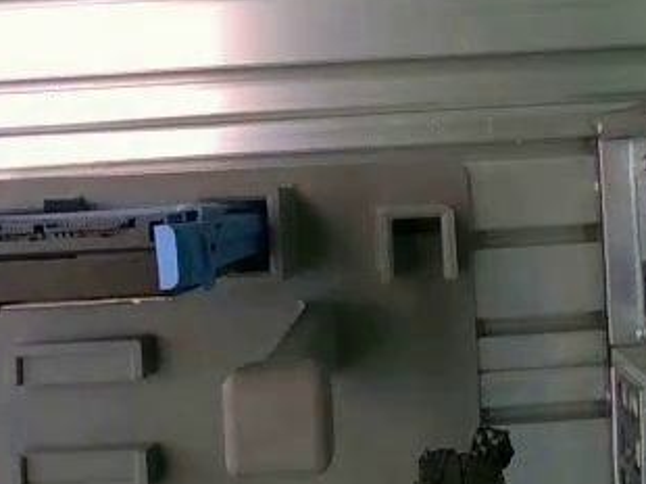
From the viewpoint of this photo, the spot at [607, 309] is 36 cm away.
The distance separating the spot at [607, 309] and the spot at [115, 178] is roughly 23 cm.
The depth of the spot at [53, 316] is 38 cm.
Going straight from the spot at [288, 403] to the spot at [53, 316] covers 18 cm.
